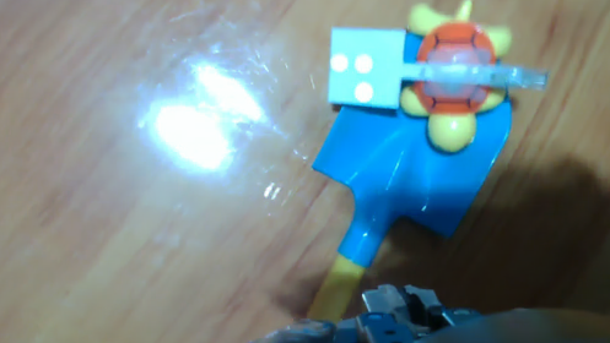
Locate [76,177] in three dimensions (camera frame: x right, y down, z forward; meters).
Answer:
(-0.142, 0.003, 0.345)

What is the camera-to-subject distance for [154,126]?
345mm

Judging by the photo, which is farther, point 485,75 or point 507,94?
point 507,94

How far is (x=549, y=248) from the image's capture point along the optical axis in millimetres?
355

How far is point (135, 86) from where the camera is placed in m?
0.343

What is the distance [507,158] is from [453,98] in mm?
79

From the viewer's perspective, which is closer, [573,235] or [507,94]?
[507,94]

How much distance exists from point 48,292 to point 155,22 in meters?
0.181

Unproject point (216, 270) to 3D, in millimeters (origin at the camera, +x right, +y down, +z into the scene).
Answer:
(-56, 63, 350)

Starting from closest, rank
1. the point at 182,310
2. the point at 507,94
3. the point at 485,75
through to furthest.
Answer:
the point at 485,75 < the point at 507,94 < the point at 182,310

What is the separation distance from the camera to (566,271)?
1.166 feet

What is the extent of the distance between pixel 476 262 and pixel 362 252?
0.257 feet

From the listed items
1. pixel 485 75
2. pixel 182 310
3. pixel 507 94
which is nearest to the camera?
pixel 485 75

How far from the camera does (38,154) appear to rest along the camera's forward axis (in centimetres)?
34.4

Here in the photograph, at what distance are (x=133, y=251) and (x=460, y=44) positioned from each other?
229mm

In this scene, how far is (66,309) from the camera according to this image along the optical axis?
0.349m

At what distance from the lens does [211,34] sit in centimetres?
34.3

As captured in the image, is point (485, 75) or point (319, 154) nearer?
point (485, 75)

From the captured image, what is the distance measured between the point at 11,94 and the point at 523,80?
0.296 m

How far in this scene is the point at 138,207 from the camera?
1.139 ft

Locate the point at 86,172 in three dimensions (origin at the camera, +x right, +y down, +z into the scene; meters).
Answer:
(-0.136, 0.000, 0.345)

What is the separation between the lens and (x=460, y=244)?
35.3 centimetres

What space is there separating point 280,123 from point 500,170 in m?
0.142
